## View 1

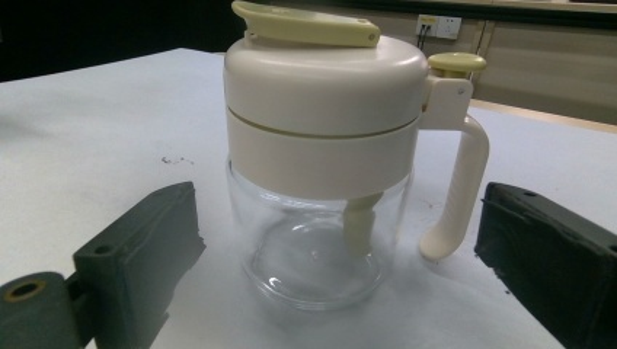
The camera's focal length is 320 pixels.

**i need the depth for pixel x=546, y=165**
Approx. 0.279 m.

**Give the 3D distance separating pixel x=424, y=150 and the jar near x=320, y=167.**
Approx. 0.215 m.

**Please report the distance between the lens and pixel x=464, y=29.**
Approx. 1.297 m.

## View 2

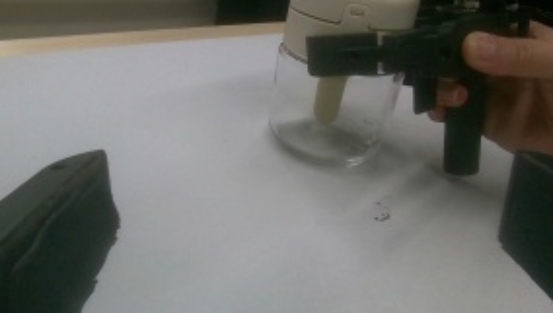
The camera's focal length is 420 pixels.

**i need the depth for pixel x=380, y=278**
Approx. 0.210 m.

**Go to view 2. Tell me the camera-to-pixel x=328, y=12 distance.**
Approx. 0.241 m.

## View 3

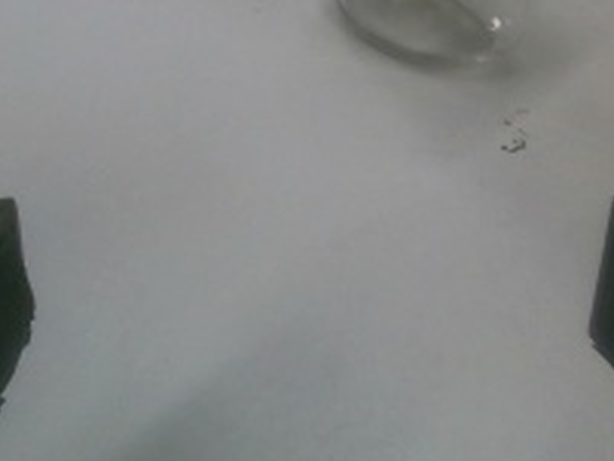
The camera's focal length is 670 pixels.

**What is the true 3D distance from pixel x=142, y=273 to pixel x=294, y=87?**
Approx. 0.102 m.

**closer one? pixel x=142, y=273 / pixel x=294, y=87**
Pixel x=142, y=273.

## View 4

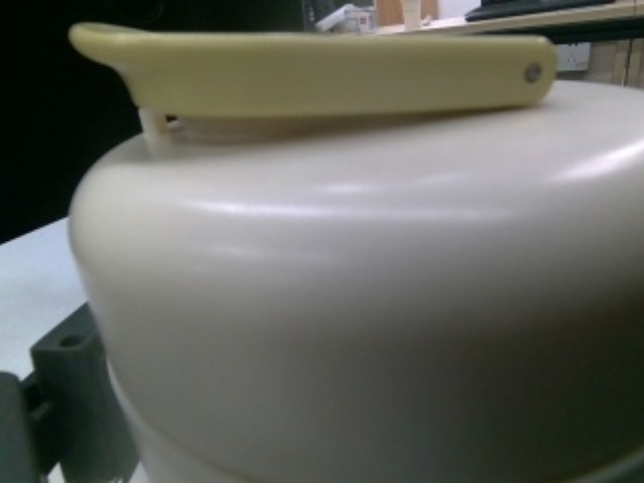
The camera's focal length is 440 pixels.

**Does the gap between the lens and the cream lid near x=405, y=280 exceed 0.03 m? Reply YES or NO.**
YES.

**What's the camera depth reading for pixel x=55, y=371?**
Approx. 0.066 m.

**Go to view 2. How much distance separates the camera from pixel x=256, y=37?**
Approx. 0.519 m.

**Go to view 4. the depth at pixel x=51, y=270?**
Approx. 0.387 m.

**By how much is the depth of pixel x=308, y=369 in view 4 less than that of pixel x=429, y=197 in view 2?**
0.233 m.

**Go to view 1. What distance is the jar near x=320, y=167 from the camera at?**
Approx. 0.109 m.

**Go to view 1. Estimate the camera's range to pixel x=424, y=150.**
Approx. 0.296 m.

